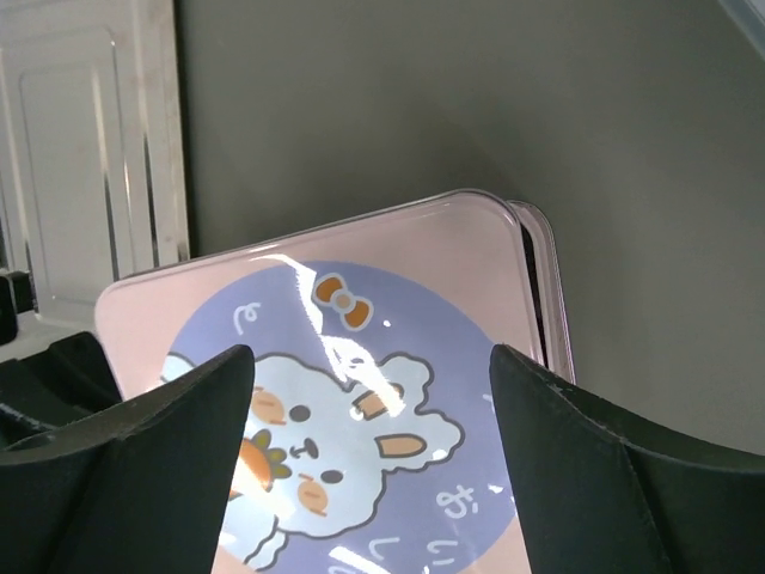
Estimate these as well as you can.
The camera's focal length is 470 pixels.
What's the approach-axis offset to the lid at <371, 317> from the fingertips?
Answer:
0.02 m
